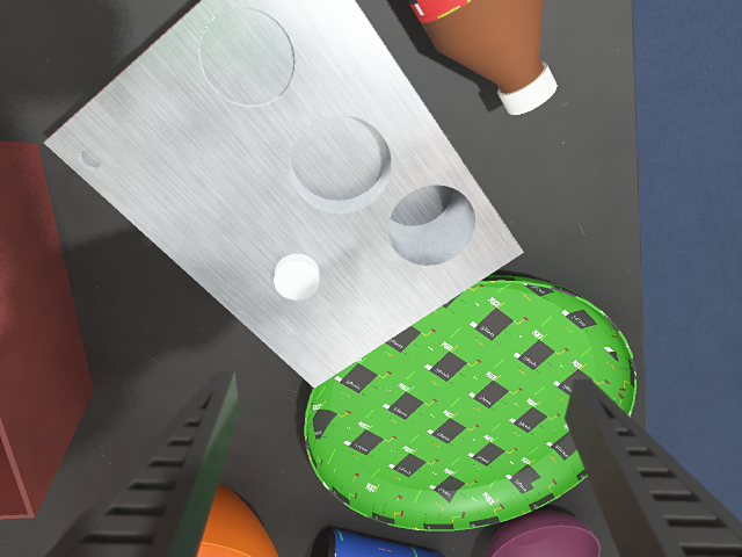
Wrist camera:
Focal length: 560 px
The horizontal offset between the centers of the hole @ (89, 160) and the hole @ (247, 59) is 93 millimeters.
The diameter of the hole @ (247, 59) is 44 millimeters.
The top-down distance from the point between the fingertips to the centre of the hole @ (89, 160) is 128 millimeters.
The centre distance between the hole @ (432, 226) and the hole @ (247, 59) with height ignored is 129 millimeters.
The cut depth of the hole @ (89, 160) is 5 millimeters.
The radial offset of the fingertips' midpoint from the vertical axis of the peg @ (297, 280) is 74 millimeters.
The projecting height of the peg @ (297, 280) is 8 millimeters.
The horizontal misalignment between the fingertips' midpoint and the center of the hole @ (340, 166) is 7 millimeters.
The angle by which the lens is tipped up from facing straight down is 31°.
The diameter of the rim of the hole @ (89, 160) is 10 millimeters.
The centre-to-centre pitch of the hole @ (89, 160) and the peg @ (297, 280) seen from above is 119 millimeters.
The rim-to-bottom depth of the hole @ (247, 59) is 3 millimeters.
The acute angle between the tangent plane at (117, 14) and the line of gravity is 90°.
